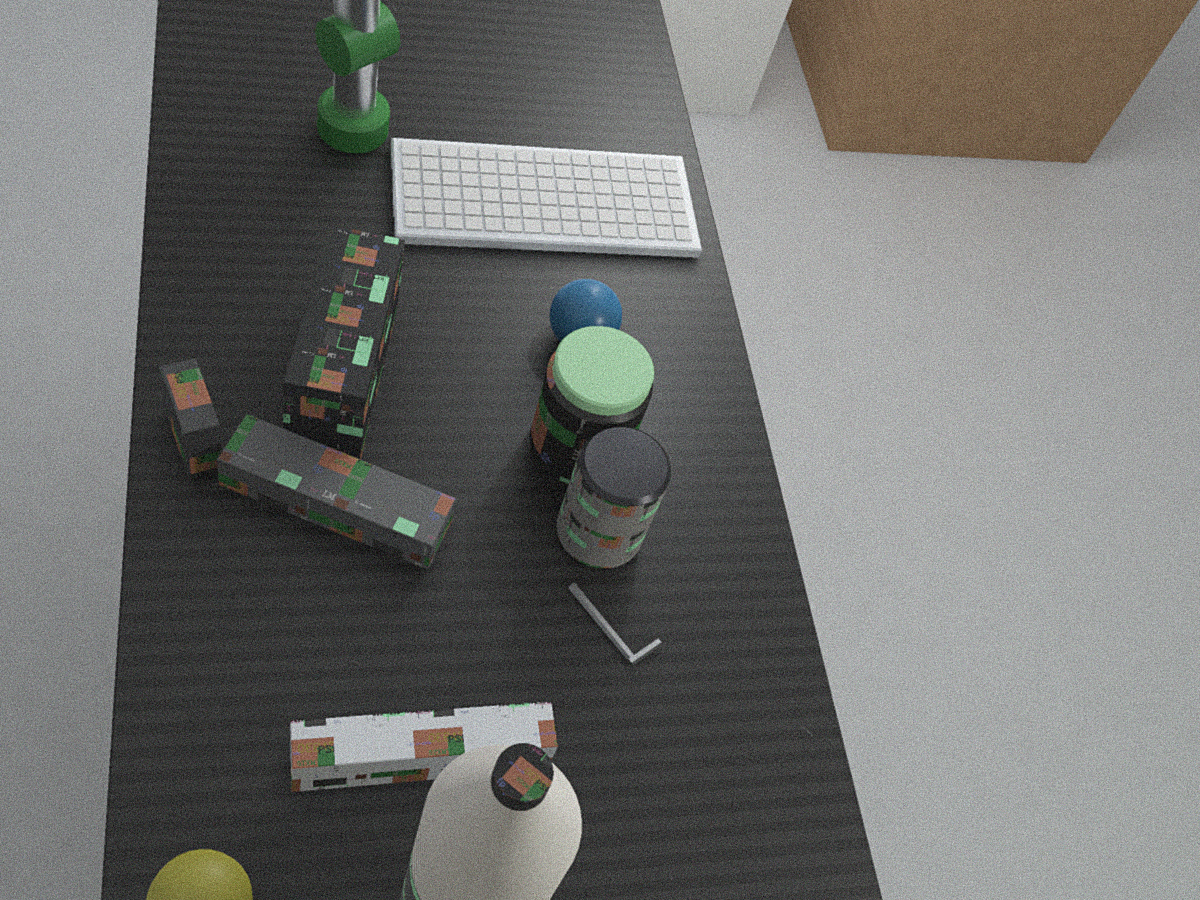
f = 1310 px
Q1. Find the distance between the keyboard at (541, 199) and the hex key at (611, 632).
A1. 46.3 cm

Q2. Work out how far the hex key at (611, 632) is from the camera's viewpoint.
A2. 105.0 cm

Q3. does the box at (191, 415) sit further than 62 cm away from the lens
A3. yes

